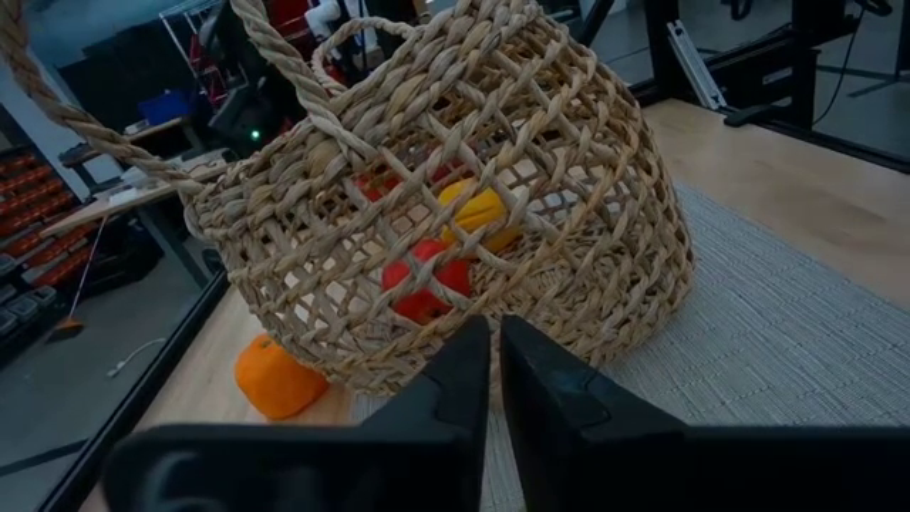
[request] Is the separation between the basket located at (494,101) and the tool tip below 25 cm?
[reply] Yes.
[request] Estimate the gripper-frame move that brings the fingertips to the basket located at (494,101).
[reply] Right 0.3 cm, then up 5.3 cm, then forward 9.0 cm.
